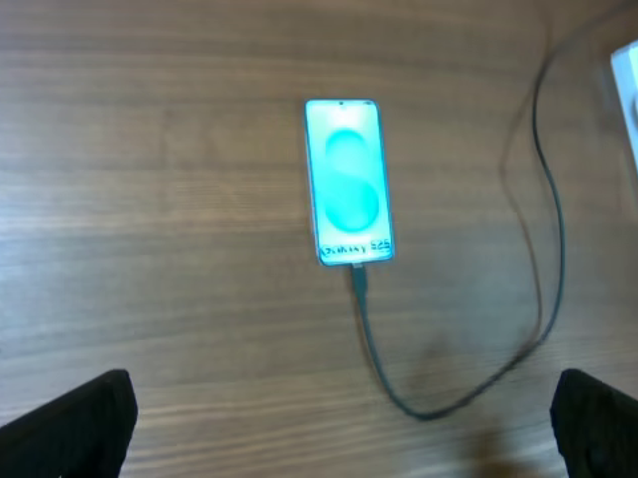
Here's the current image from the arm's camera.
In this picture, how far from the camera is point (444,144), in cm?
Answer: 41.7 cm
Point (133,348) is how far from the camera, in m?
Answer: 0.339 m
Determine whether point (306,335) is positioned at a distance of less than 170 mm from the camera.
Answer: nope
